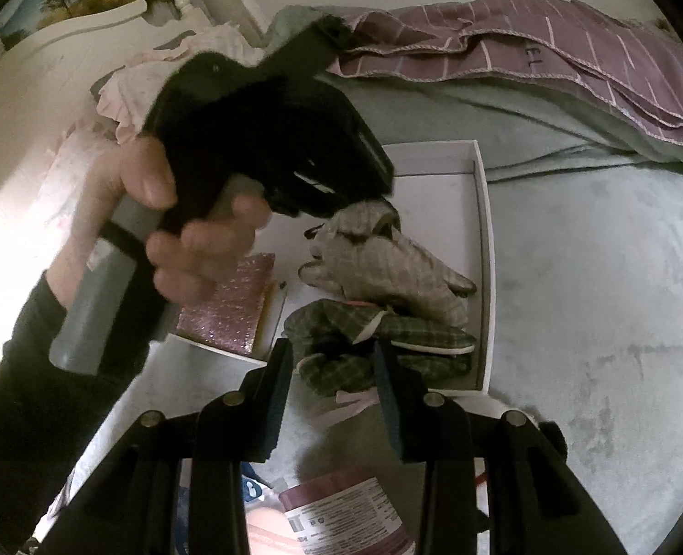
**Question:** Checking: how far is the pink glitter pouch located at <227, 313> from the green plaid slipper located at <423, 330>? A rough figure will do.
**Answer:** 6 inches

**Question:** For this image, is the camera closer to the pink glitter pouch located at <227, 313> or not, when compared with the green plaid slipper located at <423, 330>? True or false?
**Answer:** false

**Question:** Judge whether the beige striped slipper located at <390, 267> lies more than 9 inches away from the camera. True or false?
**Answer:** false

